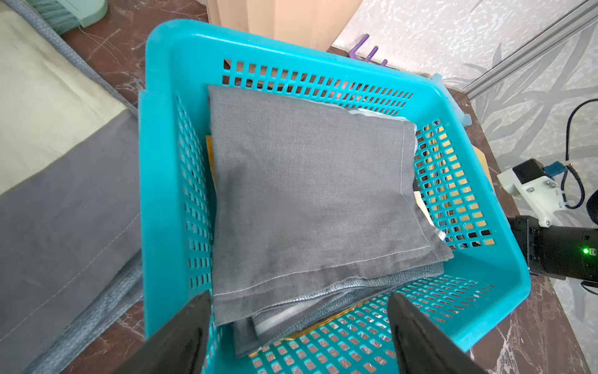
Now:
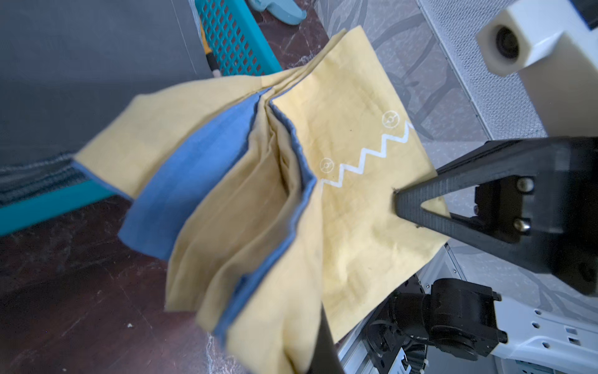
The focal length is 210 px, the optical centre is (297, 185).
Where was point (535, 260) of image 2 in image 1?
moved
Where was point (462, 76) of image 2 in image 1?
out of view
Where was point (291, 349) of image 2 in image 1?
moved
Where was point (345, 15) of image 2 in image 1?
[509, 120]
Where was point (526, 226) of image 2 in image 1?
out of view
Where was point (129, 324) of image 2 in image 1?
out of view
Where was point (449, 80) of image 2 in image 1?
out of view
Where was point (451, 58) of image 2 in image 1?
out of view
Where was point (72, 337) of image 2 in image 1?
out of view
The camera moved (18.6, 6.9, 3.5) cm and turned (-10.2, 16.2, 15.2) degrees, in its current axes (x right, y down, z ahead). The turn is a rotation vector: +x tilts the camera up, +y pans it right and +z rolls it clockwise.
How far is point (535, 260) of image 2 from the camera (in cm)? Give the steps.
Match in image 1: it moved, so can't triangulate
Estimated depth: about 11.7 cm
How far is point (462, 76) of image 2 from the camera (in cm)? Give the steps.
Match in image 1: out of view, so can't triangulate
Estimated depth: about 42.8 cm
